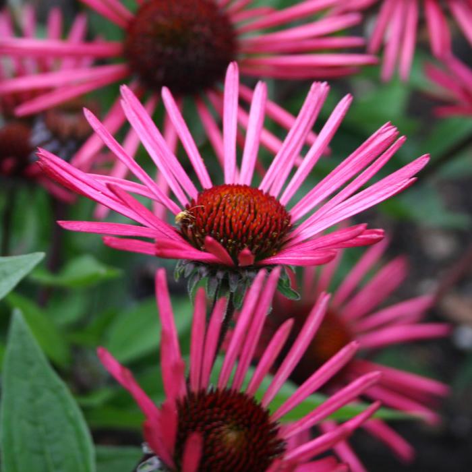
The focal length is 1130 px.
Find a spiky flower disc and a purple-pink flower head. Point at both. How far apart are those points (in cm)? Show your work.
Spiky flower disc: pixel (237, 220), depth ≈ 31.4 cm
Purple-pink flower head: pixel (241, 195), depth ≈ 31.8 cm
Gap in the image plane ≈ 0.7 cm
Depth gap = 31.8 - 31.4 = 0.4 cm
Straight-line distance = √(gap in the image plane² + depth gap²) = √(0.7² + 0.4²) = 0.8 cm
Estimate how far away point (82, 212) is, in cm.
53.6
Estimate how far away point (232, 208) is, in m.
0.313
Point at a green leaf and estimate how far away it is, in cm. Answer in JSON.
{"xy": [77, 274], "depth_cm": 41.2}
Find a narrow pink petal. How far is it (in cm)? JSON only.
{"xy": [255, 328], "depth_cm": 30.3}
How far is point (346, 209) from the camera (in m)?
0.300
